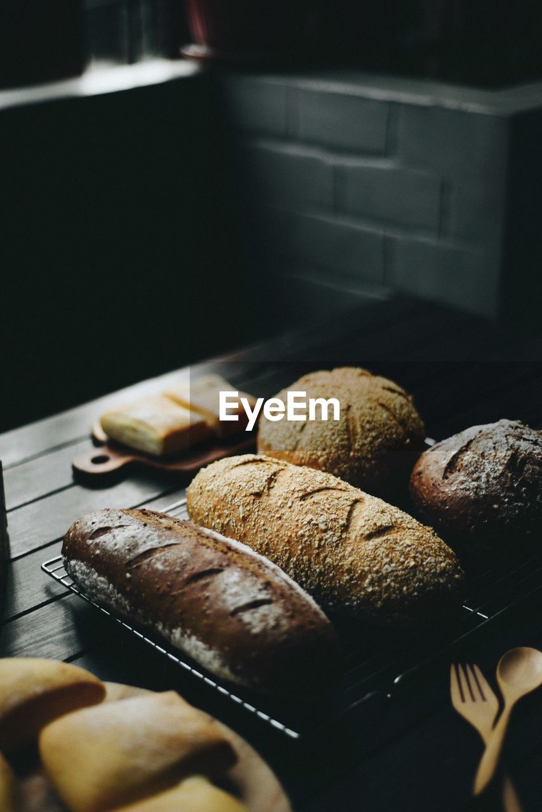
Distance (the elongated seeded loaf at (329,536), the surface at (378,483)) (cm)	14.6
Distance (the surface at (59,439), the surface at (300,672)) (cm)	49.0
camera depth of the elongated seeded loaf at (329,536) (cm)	99.8
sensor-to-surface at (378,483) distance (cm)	113.2
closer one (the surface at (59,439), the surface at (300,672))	surface at (300,672)
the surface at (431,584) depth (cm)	95.8
